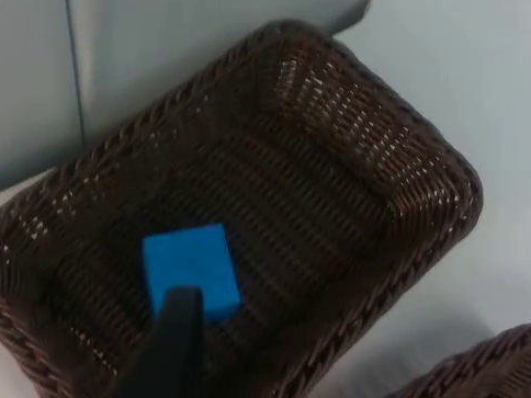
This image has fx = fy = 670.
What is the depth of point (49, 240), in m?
0.423
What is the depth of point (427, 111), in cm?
53.6
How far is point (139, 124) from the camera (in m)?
0.425
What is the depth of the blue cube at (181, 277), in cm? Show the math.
True size ≈ 5.1 cm
Endpoints: (147, 284), (233, 268)
Apparent size = √((233 - 147)² + (284 - 268)²) = 87 px
Depth = focal length · true size / apparent size = 670 · 5.1 / 87 = 39.3 cm
